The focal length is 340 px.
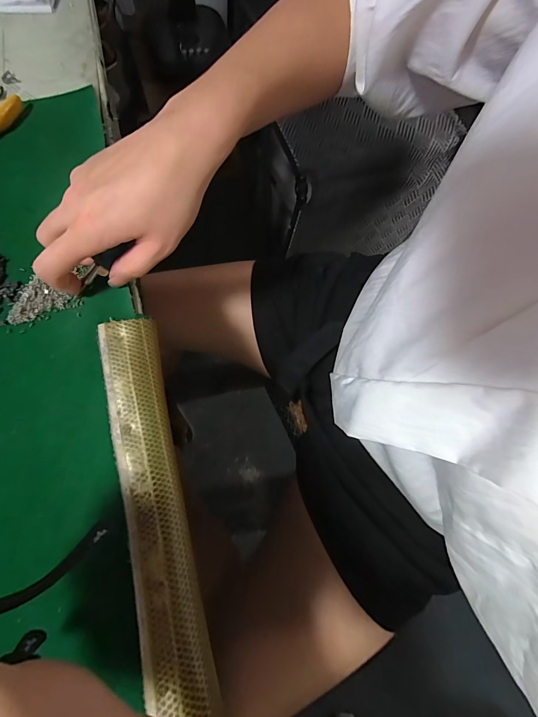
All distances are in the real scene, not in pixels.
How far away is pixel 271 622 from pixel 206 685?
0.217 m

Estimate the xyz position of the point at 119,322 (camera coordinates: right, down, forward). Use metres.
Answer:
(-0.114, -0.031, 0.241)

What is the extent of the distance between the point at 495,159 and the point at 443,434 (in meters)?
0.146

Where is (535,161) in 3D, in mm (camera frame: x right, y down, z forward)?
(115, -90, 155)

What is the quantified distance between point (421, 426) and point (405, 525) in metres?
0.234

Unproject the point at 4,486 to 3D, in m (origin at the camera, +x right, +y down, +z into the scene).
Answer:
(-0.172, 0.078, 0.217)

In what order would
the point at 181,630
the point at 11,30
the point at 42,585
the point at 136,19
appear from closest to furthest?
1. the point at 42,585
2. the point at 181,630
3. the point at 11,30
4. the point at 136,19

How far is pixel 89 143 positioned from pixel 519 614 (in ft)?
1.383

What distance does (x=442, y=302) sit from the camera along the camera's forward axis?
0.201m

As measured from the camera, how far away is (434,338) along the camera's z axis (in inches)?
8.28

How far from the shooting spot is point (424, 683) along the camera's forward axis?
1014 millimetres

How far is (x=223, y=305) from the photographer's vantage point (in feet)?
1.434

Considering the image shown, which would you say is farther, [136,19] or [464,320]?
[136,19]

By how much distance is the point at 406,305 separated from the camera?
22.0 cm

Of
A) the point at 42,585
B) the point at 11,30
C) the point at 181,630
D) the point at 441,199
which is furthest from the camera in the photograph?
the point at 11,30

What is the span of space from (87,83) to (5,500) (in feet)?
1.197

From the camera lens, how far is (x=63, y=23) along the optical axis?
11.07 inches

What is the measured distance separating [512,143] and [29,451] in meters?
0.323

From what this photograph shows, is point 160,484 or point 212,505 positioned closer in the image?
point 160,484

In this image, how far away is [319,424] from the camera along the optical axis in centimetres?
43.0

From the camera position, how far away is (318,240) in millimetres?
917

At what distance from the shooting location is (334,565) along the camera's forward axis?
437 millimetres
